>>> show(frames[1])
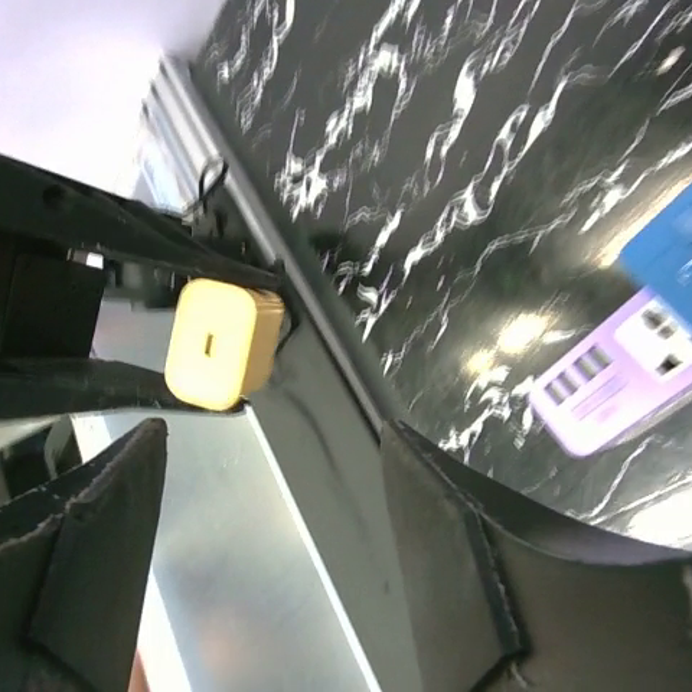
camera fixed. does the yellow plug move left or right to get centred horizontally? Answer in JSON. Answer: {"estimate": "right"}
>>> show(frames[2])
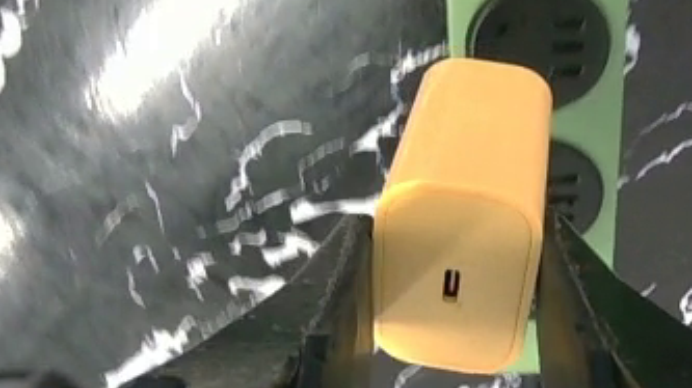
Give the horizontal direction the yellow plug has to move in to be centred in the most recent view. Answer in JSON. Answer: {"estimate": "left"}
